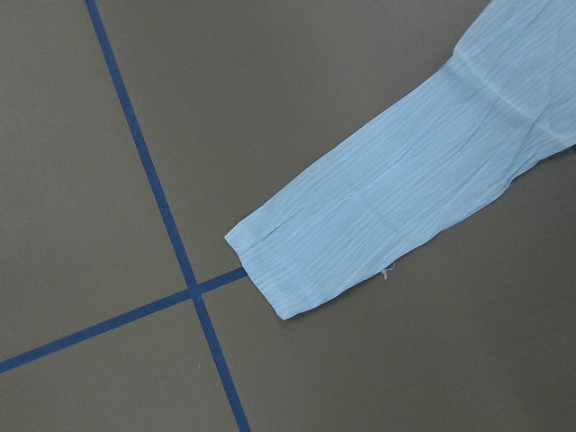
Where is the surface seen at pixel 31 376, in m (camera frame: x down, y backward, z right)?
(0.152, -0.401, -0.247)

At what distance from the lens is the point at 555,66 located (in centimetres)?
41.8

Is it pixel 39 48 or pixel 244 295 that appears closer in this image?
pixel 244 295

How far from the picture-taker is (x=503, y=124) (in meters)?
0.412

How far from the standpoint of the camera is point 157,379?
0.399 m

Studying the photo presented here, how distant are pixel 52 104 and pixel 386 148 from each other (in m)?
0.342

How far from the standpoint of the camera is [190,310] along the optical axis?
15.88 inches

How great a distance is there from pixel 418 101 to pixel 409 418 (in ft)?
1.004

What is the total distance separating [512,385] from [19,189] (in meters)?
0.514

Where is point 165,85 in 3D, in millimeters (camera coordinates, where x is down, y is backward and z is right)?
(-136, -427, -126)

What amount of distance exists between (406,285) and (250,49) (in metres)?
0.283

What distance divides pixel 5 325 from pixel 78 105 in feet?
0.750

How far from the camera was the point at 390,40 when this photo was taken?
426mm

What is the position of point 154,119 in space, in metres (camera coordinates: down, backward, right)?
(-0.100, -0.423, -0.135)

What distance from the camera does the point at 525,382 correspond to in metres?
0.389

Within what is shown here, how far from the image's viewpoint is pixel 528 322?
0.394 m

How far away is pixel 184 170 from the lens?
417 millimetres

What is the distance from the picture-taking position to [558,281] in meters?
0.397

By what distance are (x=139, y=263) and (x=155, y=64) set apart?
0.203m

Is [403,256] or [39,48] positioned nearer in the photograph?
[403,256]
